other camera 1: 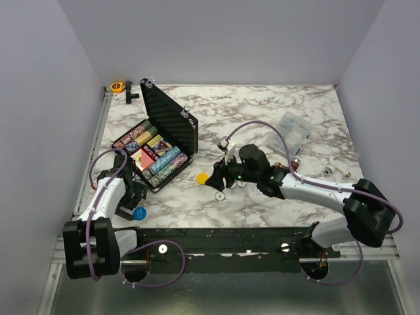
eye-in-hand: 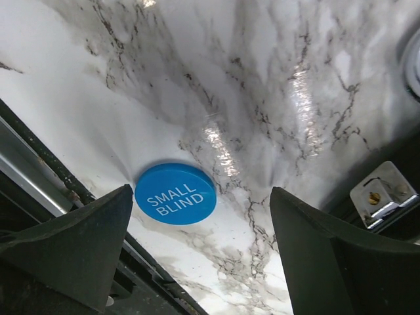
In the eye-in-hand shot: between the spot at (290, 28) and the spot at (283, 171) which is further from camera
The spot at (283, 171)
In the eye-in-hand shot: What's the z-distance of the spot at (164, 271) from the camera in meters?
0.241 m
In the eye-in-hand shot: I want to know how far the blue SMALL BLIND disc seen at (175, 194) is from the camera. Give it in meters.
0.154 m
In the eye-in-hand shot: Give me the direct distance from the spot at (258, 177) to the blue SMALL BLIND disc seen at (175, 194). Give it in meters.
0.050 m
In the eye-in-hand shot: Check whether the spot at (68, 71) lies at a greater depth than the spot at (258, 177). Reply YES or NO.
NO
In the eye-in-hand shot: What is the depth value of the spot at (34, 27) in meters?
0.103 m
